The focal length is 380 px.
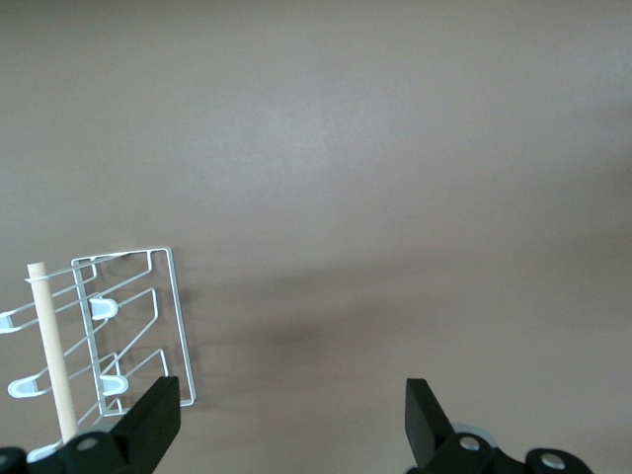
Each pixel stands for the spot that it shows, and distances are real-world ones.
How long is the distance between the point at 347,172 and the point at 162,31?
297mm

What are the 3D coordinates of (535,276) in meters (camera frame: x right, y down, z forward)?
(0.306, 0.049, 0.536)

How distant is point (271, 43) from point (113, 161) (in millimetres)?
258

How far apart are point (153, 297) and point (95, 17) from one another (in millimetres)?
369

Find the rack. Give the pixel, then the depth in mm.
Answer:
[110, 342], 536 mm

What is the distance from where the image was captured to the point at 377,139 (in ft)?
1.666

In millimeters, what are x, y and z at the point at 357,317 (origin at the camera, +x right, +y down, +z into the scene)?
(55, 107, 538)

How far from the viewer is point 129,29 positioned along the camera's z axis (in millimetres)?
483

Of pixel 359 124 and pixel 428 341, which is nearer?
pixel 359 124

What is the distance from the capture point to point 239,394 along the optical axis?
1.803ft

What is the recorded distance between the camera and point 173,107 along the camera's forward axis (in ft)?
1.630

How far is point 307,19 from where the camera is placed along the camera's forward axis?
1.595ft

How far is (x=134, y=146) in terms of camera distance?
1.647 ft

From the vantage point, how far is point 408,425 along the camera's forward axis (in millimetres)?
142

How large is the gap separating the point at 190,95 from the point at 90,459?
480 mm

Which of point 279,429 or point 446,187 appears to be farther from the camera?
point 279,429

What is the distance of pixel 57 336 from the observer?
373mm

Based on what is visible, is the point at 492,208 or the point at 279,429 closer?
the point at 492,208
